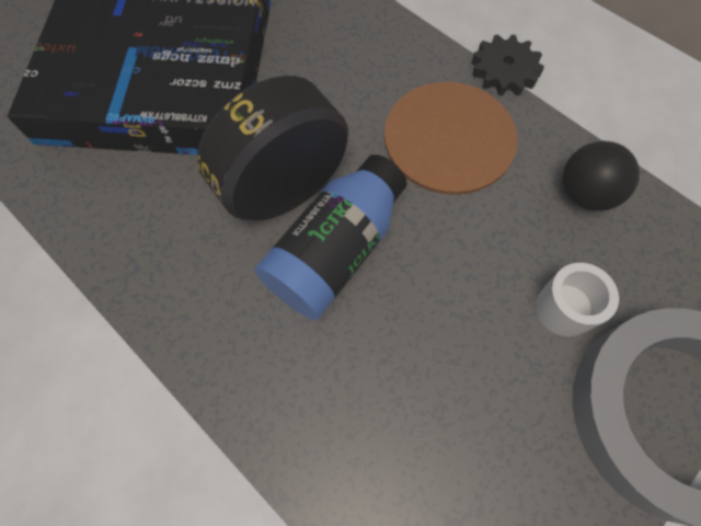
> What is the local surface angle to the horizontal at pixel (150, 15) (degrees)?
0°
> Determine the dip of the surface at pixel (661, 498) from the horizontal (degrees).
0°
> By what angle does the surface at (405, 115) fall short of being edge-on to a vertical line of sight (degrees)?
90°
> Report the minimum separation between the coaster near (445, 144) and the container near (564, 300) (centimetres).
7.5 centimetres
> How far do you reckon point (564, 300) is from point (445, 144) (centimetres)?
12.8 centimetres
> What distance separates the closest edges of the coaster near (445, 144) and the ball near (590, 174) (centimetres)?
3.3 centimetres
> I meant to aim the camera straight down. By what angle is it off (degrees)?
22°
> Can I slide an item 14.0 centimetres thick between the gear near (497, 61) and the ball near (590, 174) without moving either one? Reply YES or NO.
NO
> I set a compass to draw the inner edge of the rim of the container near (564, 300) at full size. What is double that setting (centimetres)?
2.6 centimetres
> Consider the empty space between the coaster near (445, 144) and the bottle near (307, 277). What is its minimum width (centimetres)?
1.8 centimetres
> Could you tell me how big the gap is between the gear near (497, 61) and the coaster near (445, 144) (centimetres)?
0.6 centimetres
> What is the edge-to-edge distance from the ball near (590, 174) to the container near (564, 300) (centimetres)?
4.4 centimetres
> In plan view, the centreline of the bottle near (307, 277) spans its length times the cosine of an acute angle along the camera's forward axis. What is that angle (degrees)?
37°
